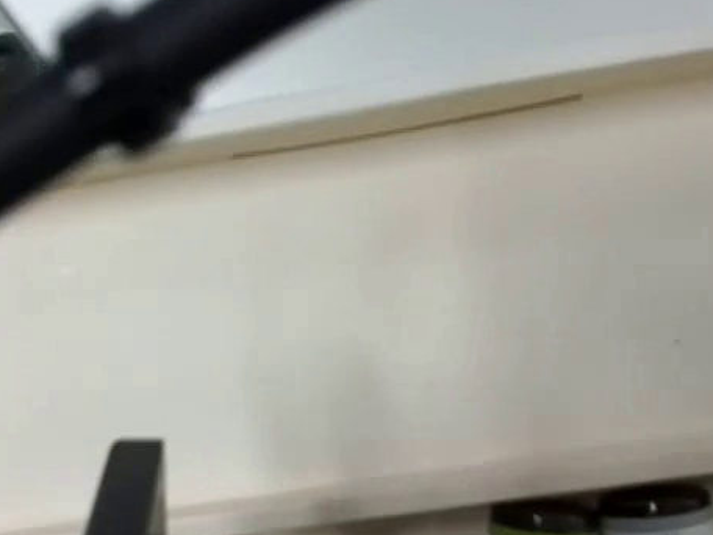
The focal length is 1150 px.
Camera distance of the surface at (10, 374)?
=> approximately 10.5 in
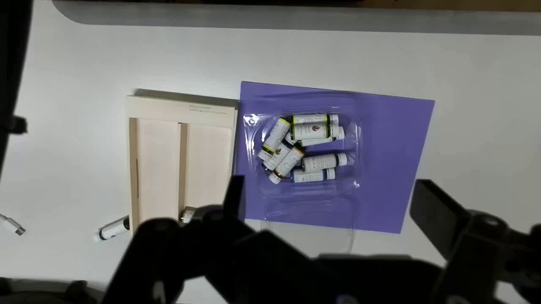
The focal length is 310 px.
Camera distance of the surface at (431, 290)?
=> approximately 3.3 in
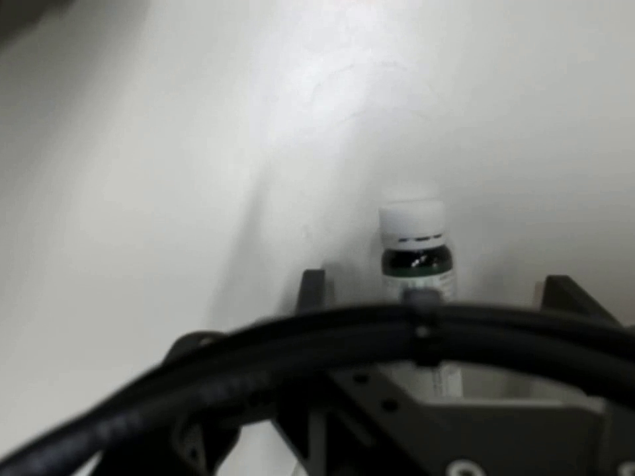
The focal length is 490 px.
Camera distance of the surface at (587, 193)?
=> approximately 6.5 in
